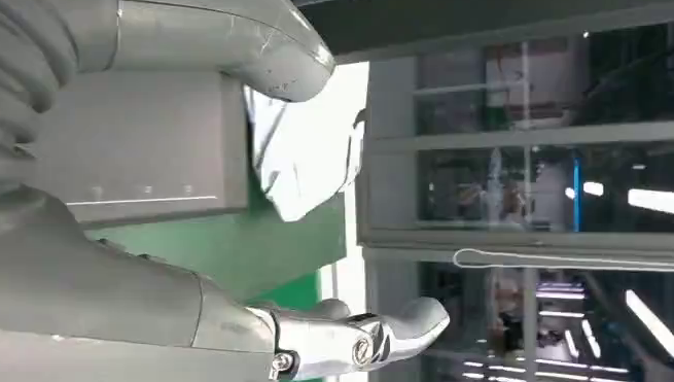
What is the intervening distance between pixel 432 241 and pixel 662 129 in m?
1.171

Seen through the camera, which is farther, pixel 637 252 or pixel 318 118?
pixel 637 252

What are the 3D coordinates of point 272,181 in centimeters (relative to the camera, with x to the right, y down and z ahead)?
(-8.1, -1.1, 55.8)

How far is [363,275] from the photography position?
2.539 m

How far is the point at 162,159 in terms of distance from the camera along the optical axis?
392mm

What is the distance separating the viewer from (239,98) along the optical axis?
497 millimetres

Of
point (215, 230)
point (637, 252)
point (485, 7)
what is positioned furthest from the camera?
point (637, 252)

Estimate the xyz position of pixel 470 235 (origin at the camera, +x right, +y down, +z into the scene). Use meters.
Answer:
(0.711, 0.237, 2.373)

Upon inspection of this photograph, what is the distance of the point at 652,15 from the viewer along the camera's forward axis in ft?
1.064

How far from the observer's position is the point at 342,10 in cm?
40.2

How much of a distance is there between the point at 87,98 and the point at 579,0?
371 millimetres

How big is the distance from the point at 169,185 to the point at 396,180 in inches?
88.73

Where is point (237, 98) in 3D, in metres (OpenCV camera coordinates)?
(-0.111, -0.103, 0.494)

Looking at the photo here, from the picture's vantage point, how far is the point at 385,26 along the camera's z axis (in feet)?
1.264

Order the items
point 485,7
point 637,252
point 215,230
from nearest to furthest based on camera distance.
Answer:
point 485,7 < point 215,230 < point 637,252

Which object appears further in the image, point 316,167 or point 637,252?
point 637,252

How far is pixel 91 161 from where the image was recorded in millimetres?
329

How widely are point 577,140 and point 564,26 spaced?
2.013 metres

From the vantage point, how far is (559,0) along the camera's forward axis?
0.331 m

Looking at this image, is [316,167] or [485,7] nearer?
[485,7]

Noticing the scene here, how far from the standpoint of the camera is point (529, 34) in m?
0.356

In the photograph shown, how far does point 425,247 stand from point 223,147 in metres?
2.077

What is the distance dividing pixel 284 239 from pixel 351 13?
34.8cm
